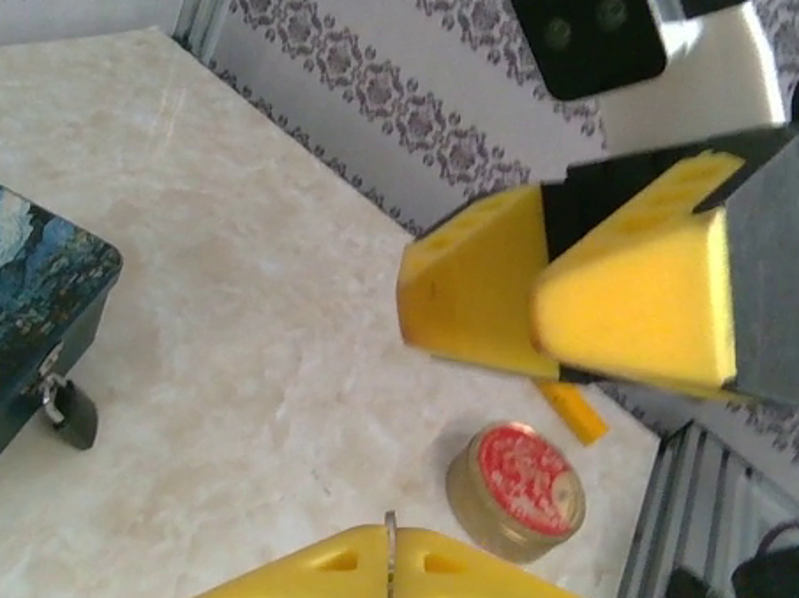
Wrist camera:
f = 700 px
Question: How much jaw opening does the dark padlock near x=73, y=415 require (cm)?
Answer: 2.6 centimetres

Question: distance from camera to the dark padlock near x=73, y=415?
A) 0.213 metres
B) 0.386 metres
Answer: B

